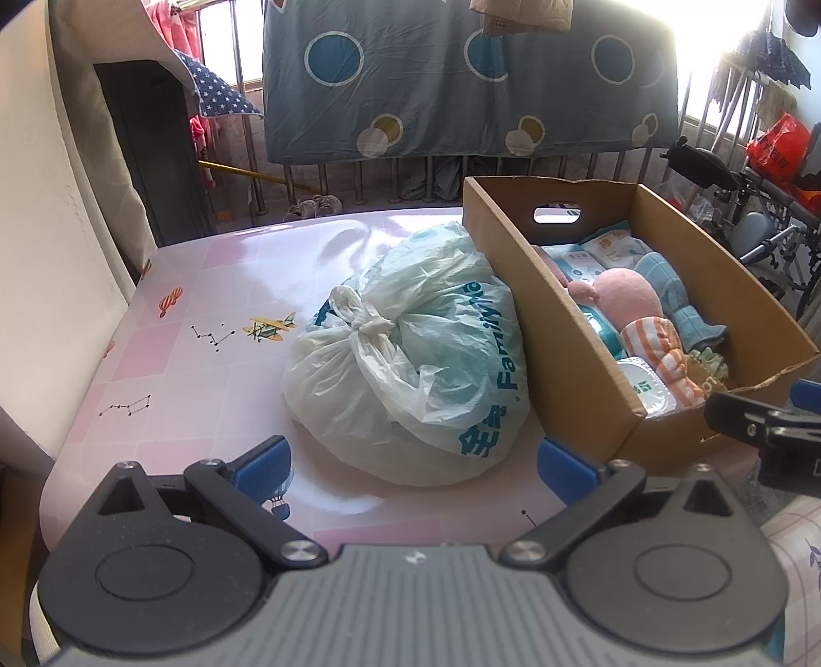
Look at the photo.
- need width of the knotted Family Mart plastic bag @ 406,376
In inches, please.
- 8.0 in.
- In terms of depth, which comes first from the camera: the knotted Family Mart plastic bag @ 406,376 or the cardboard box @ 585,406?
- The cardboard box.
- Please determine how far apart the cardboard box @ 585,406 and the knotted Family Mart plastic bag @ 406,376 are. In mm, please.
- 137 mm.
